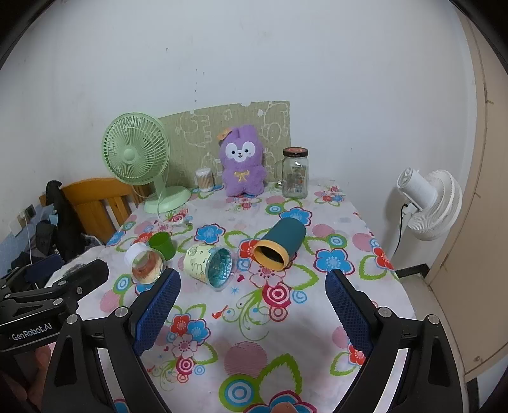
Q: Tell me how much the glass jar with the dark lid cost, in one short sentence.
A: I can't tell the jar's price from a photo.
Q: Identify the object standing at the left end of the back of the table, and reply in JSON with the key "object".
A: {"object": "green fan"}
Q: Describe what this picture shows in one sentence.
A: Dark gripper jaws reach toward a table with a colorful floral tablecloth, which holds several cups, a glass jar, a purple plush-like toy and a green fan, with a white fan off to the right.
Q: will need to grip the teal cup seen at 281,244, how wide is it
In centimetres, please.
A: Roughly 6.6 cm
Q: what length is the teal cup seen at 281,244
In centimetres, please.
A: Roughly 11.5 cm
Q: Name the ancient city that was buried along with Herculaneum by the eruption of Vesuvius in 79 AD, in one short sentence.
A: The city was Pompeii.
